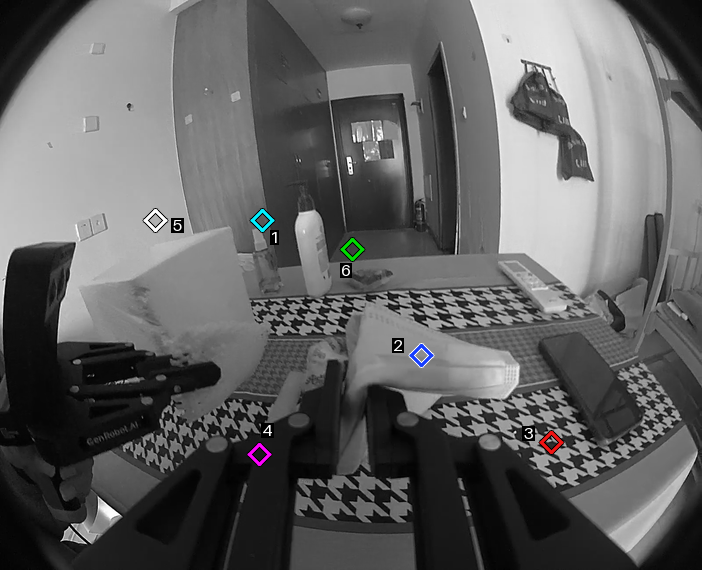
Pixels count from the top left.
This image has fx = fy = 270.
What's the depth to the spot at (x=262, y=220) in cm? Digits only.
144.9

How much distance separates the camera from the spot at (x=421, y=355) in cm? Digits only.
10.8

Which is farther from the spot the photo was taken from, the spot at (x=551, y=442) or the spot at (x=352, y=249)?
spot at (x=352, y=249)

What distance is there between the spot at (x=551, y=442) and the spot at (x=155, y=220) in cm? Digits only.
172.6

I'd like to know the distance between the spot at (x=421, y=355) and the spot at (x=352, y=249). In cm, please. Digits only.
311.2

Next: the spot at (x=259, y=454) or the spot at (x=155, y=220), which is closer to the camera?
spot at (x=259, y=454)

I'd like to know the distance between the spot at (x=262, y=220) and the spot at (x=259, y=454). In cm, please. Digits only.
155.1

